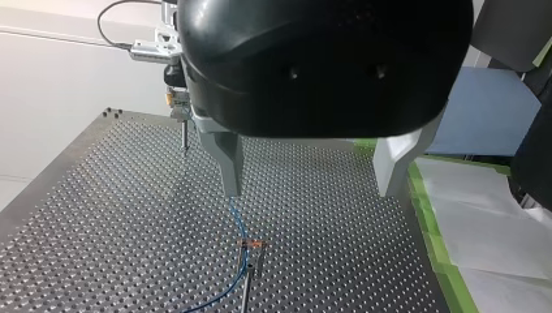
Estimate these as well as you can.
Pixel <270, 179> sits 35.7 inches from the camera.
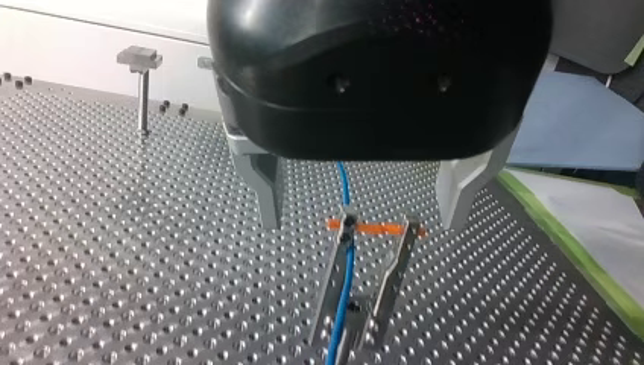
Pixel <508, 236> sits 22.9 inches from the camera.
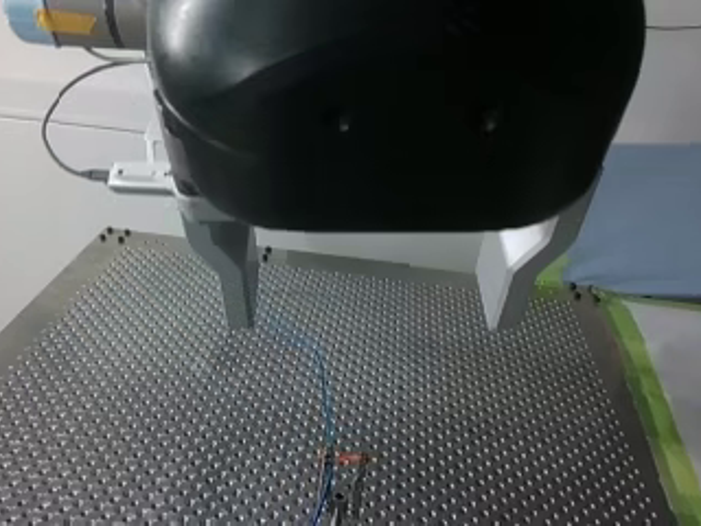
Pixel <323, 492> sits 25.6 inches from the camera.
